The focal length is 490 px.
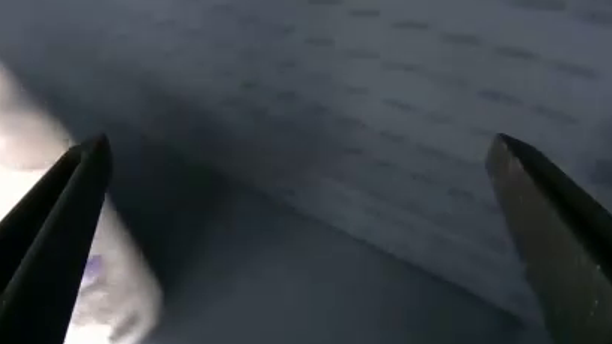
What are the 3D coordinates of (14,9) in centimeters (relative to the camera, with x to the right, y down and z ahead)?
(-27.4, -15.3, 44.2)

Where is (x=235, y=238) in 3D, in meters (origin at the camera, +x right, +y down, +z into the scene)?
(-0.053, 0.050, 0.369)

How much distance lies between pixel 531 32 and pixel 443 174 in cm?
9.4

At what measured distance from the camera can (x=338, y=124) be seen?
32.0 centimetres

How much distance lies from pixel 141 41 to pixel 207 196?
0.13 metres

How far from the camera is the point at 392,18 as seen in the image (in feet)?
0.86

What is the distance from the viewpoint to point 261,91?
339 millimetres

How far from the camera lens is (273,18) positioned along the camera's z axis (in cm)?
30.1

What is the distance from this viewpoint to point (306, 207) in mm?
375

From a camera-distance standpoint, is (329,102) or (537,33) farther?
(329,102)

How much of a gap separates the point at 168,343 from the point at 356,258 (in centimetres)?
14.1

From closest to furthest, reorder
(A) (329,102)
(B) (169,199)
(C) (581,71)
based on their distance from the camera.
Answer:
(C) (581,71) → (A) (329,102) → (B) (169,199)

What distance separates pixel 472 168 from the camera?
0.946 ft

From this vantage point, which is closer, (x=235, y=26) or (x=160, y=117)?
(x=235, y=26)

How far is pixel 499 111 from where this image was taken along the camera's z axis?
0.26 meters

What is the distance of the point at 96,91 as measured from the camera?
0.44m

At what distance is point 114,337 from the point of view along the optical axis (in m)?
0.30

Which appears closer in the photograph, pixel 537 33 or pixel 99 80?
pixel 537 33

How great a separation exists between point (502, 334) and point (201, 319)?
19.1cm

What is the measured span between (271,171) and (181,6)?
13.4 cm

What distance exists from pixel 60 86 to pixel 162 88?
0.14 metres

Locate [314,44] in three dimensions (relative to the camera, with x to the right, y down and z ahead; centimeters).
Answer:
(0.4, -7.5, 29.6)

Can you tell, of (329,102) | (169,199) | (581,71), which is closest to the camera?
(581,71)
